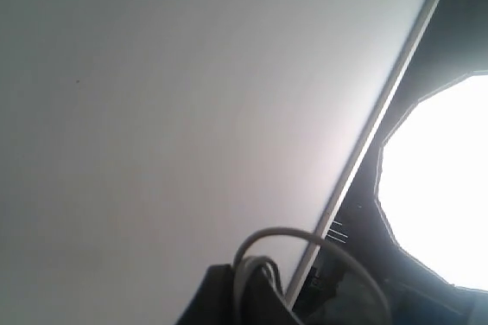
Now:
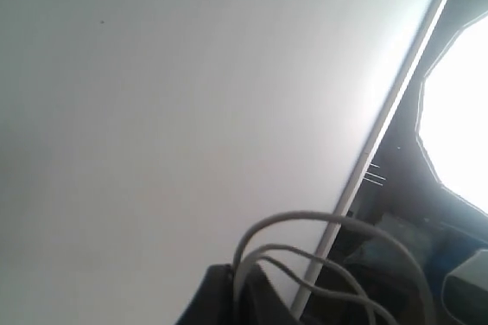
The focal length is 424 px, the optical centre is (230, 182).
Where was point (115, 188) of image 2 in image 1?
[75, 240]
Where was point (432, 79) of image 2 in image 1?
[390, 146]
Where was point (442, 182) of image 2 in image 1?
[399, 243]
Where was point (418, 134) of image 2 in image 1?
[377, 196]
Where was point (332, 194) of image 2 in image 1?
[295, 252]
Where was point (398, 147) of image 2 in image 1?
[359, 206]
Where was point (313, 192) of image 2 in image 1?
[276, 249]
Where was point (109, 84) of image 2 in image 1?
[78, 136]
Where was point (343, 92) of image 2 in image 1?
[307, 154]
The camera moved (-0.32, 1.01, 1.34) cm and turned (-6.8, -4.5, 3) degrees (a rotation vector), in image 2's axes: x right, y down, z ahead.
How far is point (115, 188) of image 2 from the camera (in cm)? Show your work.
Same point in image 1: (75, 240)
Lens distortion: small
Without the rotation = (75, 240) rotated by (6.8, 4.5, -3) degrees = (115, 195)
Disparity in y = 195 − 188 = 7 px, too small to triangulate
Estimated depth ≈ 65.7 cm
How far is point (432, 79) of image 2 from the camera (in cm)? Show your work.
Same point in image 1: (390, 146)
Lens distortion: small
Without the rotation = (390, 146) rotated by (6.8, 4.5, -3) degrees = (429, 83)
Disparity in y = 83 − 79 = 4 px, too small to triangulate
Estimated depth ≈ 190.2 cm
